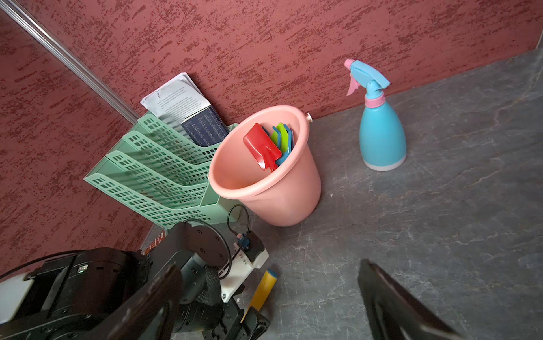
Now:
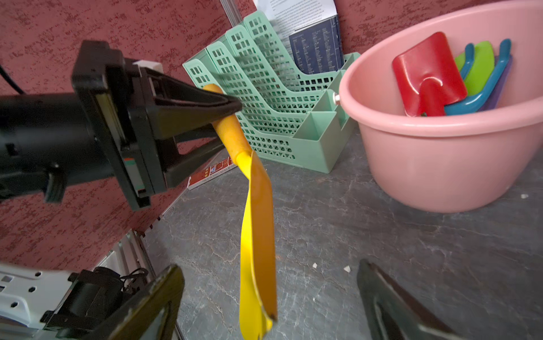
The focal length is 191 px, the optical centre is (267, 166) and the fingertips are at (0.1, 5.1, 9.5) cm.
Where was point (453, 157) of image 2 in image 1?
[283, 193]
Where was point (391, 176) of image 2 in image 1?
[265, 215]
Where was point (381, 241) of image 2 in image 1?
[273, 257]
